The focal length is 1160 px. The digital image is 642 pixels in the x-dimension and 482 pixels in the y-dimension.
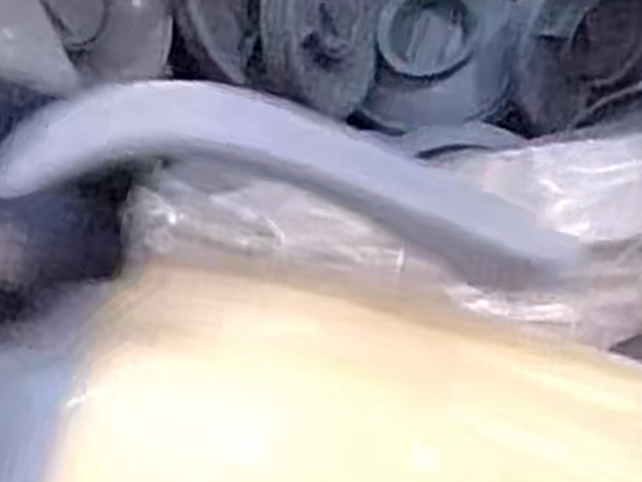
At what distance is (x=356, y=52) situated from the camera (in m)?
0.756

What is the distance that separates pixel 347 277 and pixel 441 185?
10.24 inches

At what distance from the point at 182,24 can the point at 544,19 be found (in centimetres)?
22.2

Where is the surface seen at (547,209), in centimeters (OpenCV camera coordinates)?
(11.1, -1.5, 56.8)

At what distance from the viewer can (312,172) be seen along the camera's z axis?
0.913 feet

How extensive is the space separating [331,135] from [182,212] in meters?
0.275

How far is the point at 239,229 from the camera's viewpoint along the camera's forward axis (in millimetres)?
547

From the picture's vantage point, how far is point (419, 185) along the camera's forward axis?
284mm

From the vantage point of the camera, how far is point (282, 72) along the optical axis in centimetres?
69.3

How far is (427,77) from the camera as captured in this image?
782 mm

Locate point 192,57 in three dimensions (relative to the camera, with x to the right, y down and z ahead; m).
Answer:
(-0.079, -0.113, 0.715)

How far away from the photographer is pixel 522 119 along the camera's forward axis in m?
0.733

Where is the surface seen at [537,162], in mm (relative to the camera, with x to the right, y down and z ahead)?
(109, -39, 585)

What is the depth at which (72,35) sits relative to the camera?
0.676 m

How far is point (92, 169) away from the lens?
0.255 meters
